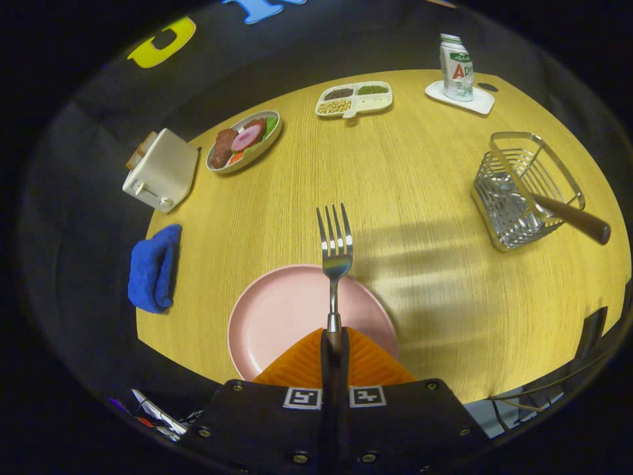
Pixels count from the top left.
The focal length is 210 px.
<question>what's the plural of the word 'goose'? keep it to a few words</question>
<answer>it's 'geese'</answer>
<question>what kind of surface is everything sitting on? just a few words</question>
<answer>a light wood-grain tabletop</answer>
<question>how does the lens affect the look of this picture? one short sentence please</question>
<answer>it's a wide fisheye view with dark, curved edges around the frame.</answer>
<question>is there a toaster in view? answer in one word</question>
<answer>yes</answer>
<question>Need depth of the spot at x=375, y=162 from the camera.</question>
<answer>11 inches</answer>
